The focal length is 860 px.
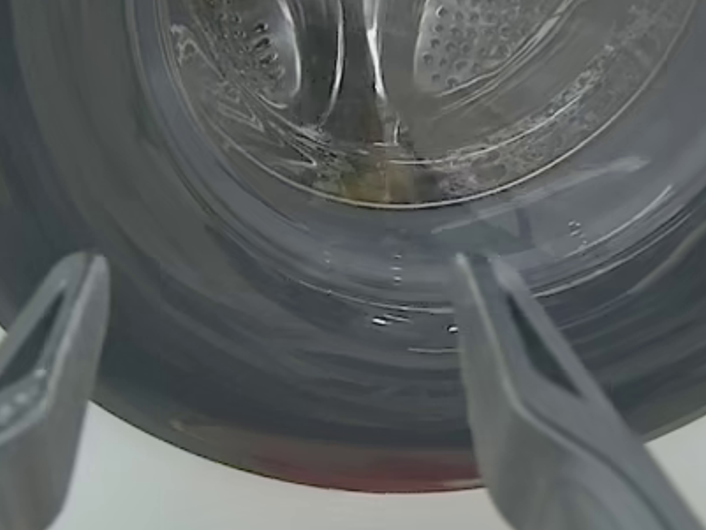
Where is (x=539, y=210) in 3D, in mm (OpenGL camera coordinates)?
(96, 28, -455)

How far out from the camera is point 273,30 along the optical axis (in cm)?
39.1

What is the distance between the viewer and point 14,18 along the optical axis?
0.315 metres

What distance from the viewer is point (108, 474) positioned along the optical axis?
1.495ft

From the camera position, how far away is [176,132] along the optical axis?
37.9 cm

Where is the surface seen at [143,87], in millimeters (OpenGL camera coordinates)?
(-89, 76, -362)

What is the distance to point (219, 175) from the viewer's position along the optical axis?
0.393 metres

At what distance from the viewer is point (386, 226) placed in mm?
432

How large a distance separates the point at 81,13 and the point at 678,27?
0.278 m

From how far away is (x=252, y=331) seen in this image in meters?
0.408

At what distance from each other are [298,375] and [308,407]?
0.058 ft

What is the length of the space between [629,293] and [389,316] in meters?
0.124

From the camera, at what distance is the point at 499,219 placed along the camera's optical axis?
17.75 inches

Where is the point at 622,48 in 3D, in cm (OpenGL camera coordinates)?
(13.2, 10.6, -43.4)

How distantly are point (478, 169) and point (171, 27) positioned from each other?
0.565 ft

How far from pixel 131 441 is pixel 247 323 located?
9.9cm

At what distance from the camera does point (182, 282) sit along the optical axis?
0.391 metres

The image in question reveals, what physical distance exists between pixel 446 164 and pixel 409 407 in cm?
12.4
